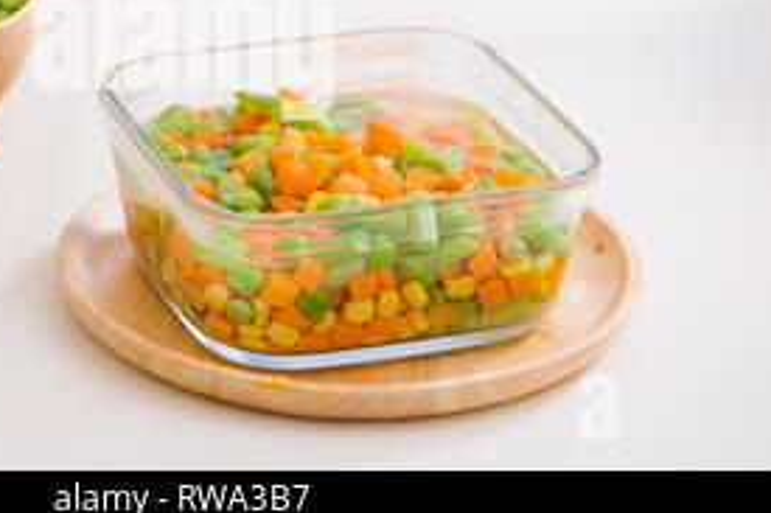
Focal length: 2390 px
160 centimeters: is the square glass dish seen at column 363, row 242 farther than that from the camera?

no

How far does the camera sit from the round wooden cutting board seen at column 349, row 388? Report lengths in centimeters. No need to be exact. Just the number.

90

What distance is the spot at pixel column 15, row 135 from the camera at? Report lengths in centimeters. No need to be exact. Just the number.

113

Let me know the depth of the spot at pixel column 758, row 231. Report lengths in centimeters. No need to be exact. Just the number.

103

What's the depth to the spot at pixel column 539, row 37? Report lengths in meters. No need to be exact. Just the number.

1.24

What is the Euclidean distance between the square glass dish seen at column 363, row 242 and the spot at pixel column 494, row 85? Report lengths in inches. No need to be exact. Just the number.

7

